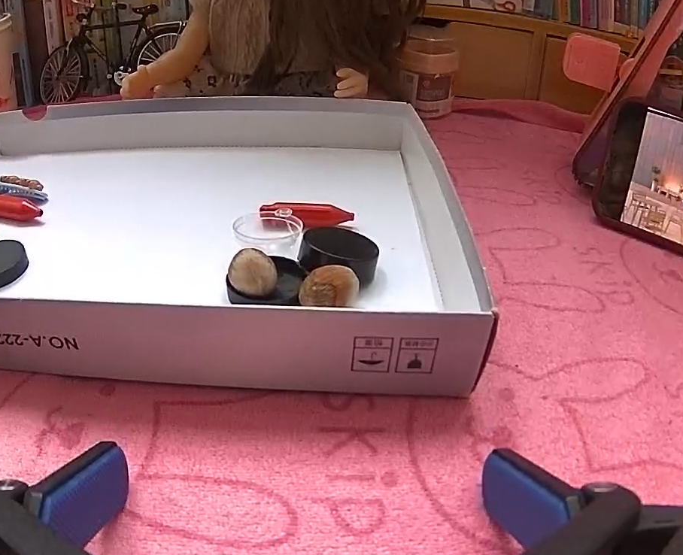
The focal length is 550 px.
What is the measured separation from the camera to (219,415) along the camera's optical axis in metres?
0.174

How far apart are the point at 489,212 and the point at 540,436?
16.4 centimetres

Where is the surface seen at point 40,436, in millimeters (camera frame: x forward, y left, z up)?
(157, 97, -50)

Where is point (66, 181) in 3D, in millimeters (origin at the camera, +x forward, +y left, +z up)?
(315, 169, 62)

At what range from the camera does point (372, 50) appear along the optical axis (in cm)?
37.9

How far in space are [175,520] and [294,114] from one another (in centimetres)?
27.9

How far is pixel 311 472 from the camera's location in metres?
0.158

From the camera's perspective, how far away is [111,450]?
123 millimetres

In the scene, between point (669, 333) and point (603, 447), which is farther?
point (669, 333)

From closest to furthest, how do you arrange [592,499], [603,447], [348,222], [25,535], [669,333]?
[25,535] < [592,499] < [603,447] < [669,333] < [348,222]

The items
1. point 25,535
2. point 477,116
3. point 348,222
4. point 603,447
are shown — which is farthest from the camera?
point 477,116

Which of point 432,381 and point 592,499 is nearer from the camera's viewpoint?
point 592,499

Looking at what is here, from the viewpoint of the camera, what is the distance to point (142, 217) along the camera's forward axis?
0.276 metres

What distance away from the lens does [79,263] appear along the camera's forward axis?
0.786 feet

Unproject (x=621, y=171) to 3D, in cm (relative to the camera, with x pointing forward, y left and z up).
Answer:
(29.8, -16.5, 6.4)

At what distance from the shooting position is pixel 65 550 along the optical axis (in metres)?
0.062

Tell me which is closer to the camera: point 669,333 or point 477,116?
point 669,333

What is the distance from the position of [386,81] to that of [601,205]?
174 millimetres

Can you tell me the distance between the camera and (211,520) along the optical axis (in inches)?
5.54

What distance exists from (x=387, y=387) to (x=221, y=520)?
6.9 cm

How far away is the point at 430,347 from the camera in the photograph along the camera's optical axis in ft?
0.565

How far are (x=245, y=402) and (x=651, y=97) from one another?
11.54 inches

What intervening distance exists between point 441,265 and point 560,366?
0.220 ft
